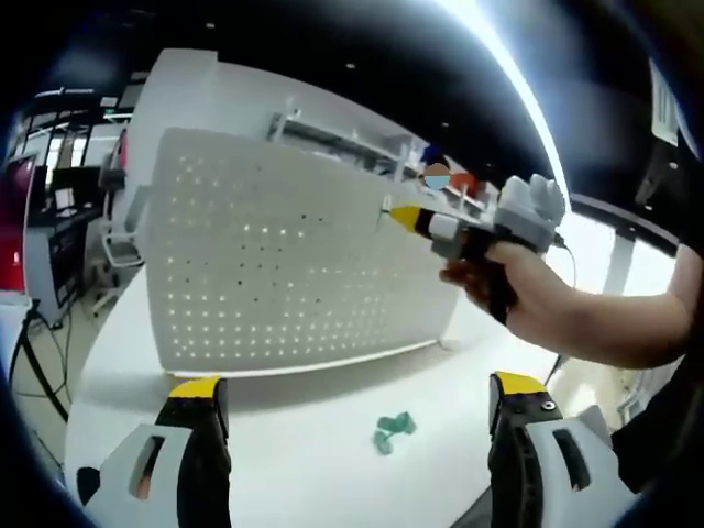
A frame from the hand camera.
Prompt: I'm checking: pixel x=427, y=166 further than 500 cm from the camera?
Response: no

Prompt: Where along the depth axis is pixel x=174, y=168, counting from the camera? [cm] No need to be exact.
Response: 20 cm

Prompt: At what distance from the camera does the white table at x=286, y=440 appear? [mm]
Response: 253 mm

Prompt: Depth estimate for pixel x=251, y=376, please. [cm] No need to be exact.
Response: 35 cm

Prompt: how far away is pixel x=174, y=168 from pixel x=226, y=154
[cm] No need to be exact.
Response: 7 cm

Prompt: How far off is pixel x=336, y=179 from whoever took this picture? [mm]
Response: 321 mm

